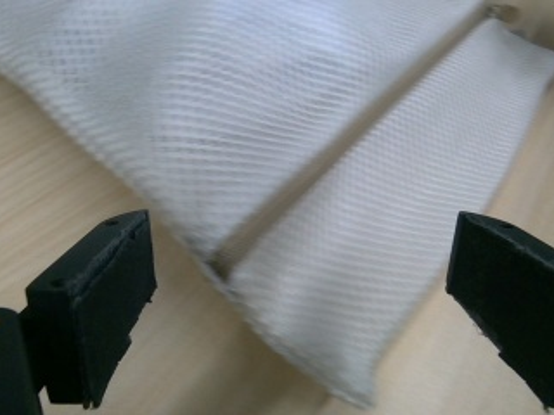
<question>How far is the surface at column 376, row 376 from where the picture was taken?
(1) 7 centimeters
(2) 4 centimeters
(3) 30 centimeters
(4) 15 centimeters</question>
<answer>4</answer>
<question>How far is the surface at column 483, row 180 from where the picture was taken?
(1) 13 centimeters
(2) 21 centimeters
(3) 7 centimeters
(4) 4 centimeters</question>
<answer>2</answer>
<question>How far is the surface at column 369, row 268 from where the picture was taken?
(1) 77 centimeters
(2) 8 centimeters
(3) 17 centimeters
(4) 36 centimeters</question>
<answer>3</answer>
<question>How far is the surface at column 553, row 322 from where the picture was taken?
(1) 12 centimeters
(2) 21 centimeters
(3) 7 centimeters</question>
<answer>3</answer>
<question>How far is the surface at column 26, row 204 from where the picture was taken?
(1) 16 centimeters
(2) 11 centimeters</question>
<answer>1</answer>
